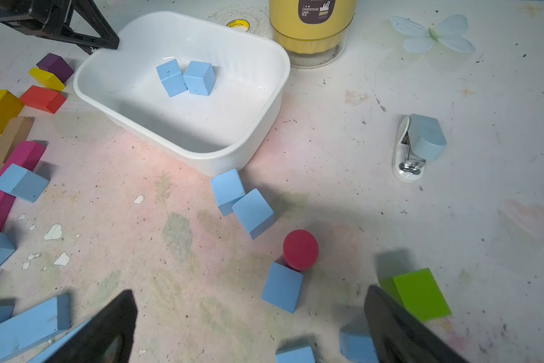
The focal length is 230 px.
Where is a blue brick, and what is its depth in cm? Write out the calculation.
Position in the image: (253, 212)
Endpoints: (241, 223), (268, 204)
Span in pixels = sqrt((268 - 241)^2 + (223 - 204)^2) = 33 px
Physical span ≈ 3.0 cm
Distance = focal length * physical span / span in pixels = 230 * 3.0 / 33 = 20.9 cm
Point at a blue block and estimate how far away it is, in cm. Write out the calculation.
Position in the image: (43, 322)
Endpoints: (21, 313), (36, 345)
Span in pixels = sqrt((36 - 21)^2 + (345 - 313)^2) = 35 px
Physical span ≈ 3.2 cm
Distance = focal length * physical span / span in pixels = 230 * 3.2 / 35 = 21.0 cm
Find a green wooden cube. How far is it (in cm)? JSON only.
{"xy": [413, 289], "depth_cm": 17.5}
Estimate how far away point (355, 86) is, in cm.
31.2
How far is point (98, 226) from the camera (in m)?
0.261
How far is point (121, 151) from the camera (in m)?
0.306
